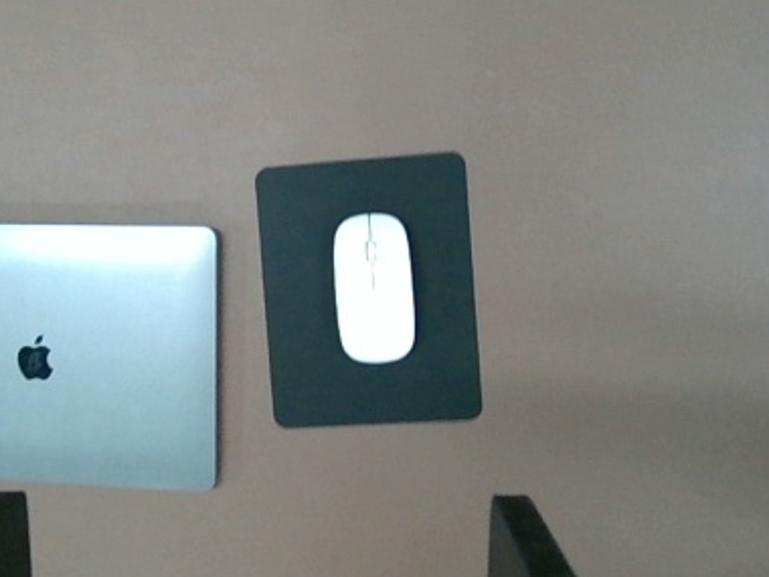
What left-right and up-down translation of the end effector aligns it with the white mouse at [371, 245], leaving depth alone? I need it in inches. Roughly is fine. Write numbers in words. two inches to the right, then one inch up
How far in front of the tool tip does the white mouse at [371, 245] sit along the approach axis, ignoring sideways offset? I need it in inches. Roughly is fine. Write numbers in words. seventeen inches
